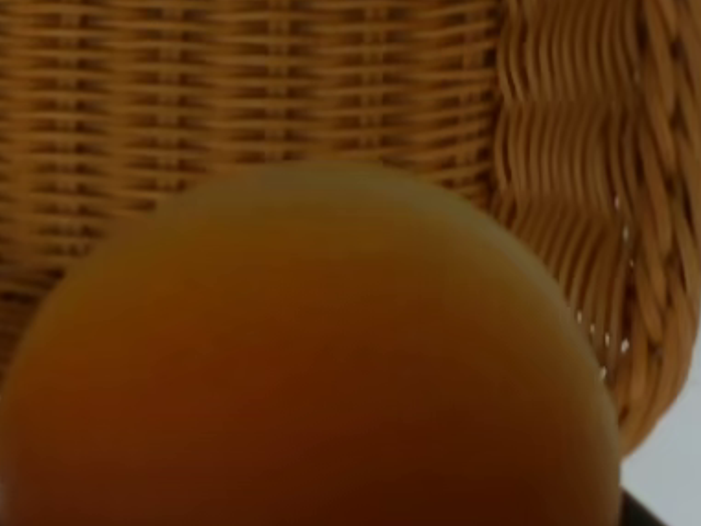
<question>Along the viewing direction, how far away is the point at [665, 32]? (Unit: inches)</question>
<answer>~8.6 inches.</answer>
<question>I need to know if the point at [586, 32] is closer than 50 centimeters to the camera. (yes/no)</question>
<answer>Yes.</answer>
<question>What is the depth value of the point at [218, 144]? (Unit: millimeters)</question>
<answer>~270 millimeters.</answer>
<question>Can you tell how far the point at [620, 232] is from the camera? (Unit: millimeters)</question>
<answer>~229 millimeters.</answer>
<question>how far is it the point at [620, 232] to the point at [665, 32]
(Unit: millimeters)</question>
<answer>~40 millimeters.</answer>
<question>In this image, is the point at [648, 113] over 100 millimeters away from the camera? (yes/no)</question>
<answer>Yes.</answer>
